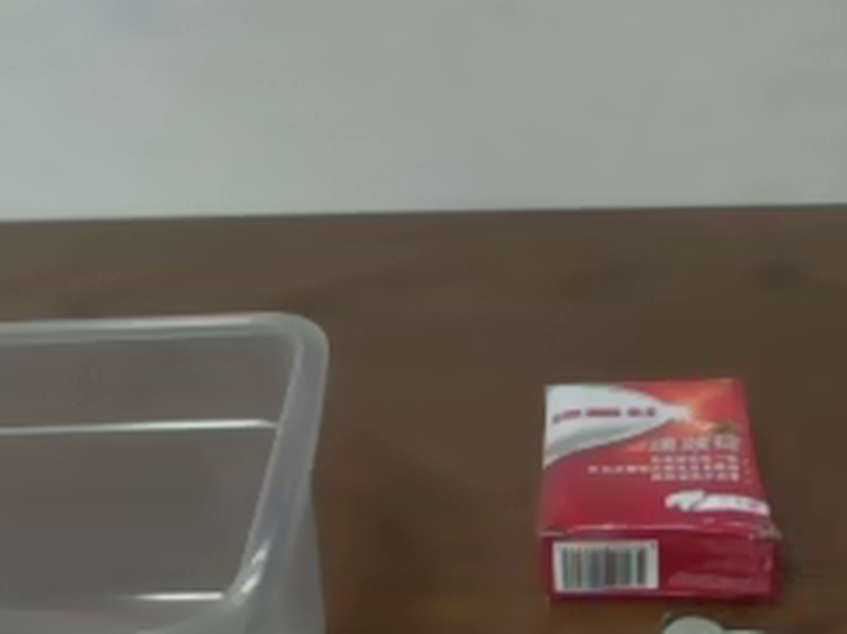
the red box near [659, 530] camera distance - 33 cm
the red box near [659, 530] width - 7 cm
